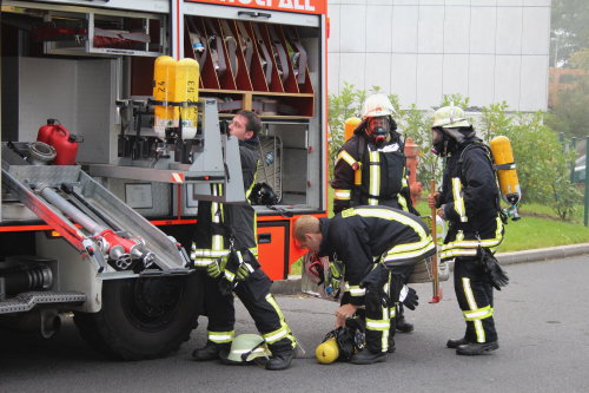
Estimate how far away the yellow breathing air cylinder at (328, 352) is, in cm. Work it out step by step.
Opposite edges: (328, 338), (328, 364)
Actual size: about 17.8 cm
Size in pixels = 364 - 338 = 26 px
Focal length: about 1760 px
Distance from the camera = focal length * actual size / size in pixels = 1760 * 17.8 / 26 = 1204.9 cm
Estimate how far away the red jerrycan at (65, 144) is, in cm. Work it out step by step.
Opposite edges: (58, 123), (58, 165)
Actual size: about 28.8 cm
Size in pixels = 165 - 123 = 42 px
Distance from the camera = focal length * actual size / size in pixels = 1760 * 28.8 / 42 = 1206.9 cm
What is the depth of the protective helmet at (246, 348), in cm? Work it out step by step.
Opposite edges: (222, 359), (268, 358)
Actual size: about 31.5 cm
Size in pixels = sqrt((268 - 222)^2 + (359 - 358)^2) = 46 px
Distance from the camera = focal length * actual size / size in pixels = 1760 * 31.5 / 46 = 1205.2 cm
